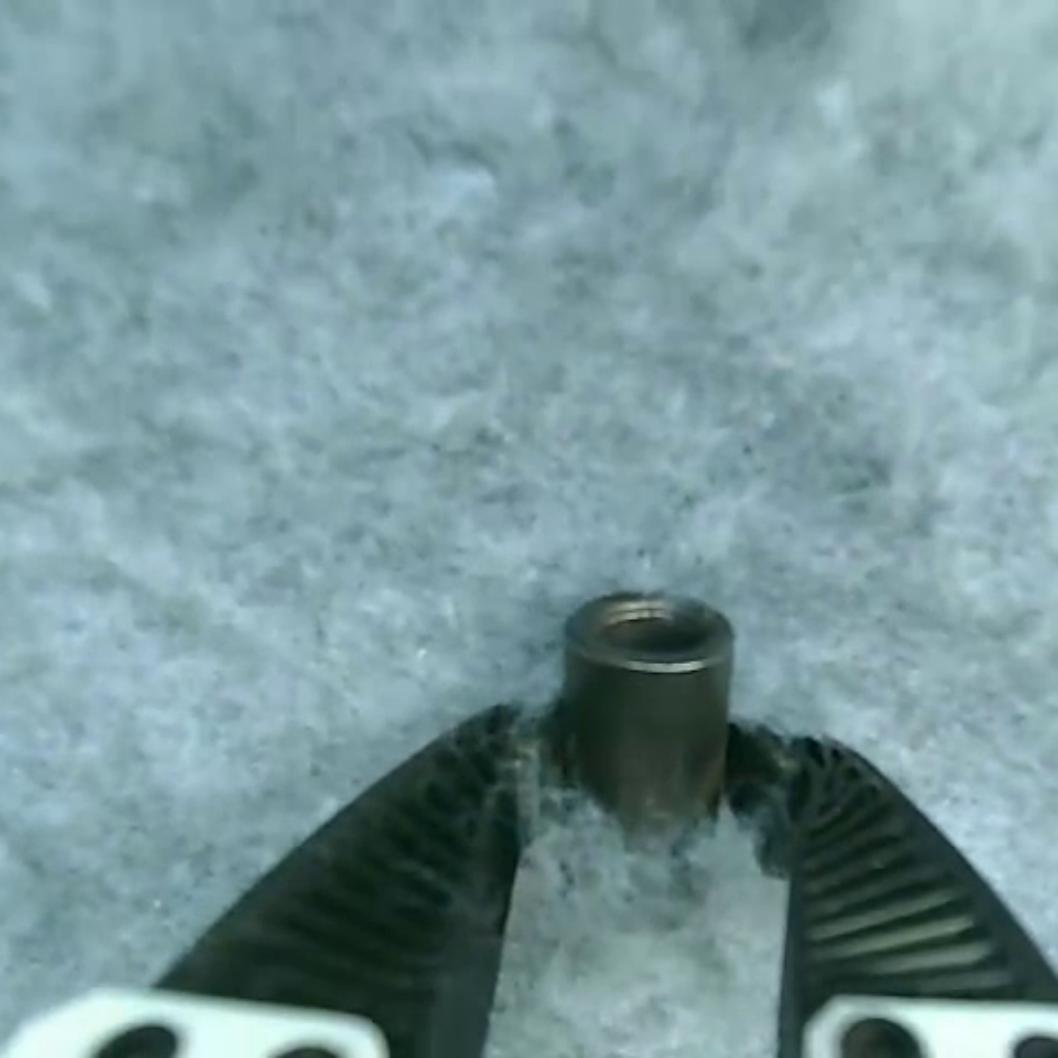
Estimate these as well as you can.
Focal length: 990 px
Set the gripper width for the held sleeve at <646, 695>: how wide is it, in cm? The physical width of the held sleeve at <646, 695> comes out to 2 centimeters.
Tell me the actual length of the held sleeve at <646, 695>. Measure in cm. The maximum extent of the held sleeve at <646, 695> is roughly 3 centimeters.
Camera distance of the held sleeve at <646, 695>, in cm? The scene depth at the held sleeve at <646, 695> is 10 centimeters.
